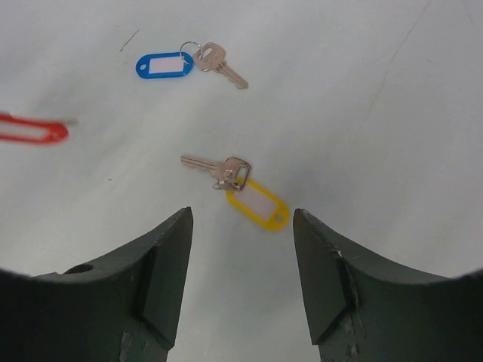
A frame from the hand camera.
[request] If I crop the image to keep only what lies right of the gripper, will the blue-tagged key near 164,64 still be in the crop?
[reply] No.
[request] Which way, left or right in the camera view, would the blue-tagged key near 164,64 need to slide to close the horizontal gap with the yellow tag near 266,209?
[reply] Right.
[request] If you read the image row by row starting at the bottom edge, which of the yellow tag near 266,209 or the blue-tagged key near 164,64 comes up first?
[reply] The yellow tag.
